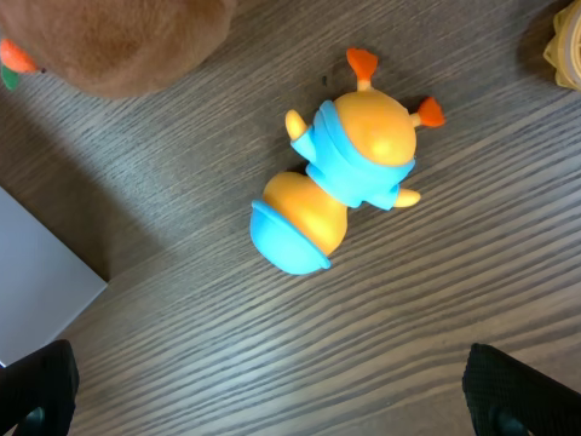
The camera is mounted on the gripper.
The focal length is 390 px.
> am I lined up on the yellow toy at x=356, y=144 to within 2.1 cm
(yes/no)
no
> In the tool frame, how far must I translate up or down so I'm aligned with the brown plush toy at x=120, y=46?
2.7 in up
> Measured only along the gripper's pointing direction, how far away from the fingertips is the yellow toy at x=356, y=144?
4.0 in
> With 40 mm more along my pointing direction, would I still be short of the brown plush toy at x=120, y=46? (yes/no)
yes
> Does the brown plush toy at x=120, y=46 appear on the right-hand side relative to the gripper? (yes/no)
no
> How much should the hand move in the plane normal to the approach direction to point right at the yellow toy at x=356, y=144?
1.4 in right, 1.1 in up
